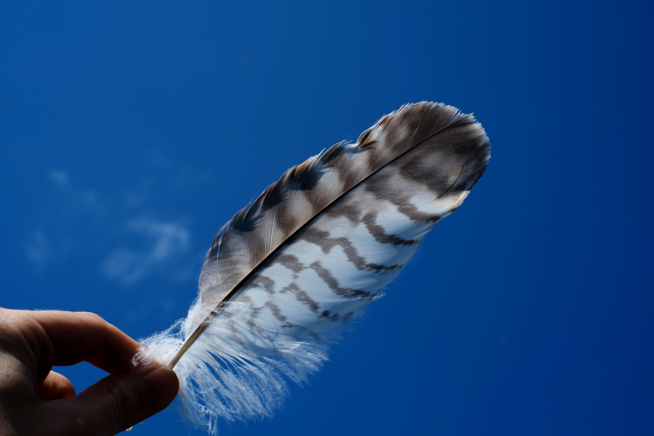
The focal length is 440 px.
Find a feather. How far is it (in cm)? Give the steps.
Pixel: (314, 259)
Edges: (181, 398), (460, 112)
Size in pixels = √((460 - 181)² + (398 - 112)²) = 400 px
Physical size ≈ 15.0 cm
Depth = focal length · physical size / size in pixels = 440 · 15.0 / 400 = 16.5 cm
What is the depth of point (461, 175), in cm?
15.3
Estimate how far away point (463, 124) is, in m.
0.153
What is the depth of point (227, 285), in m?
0.166
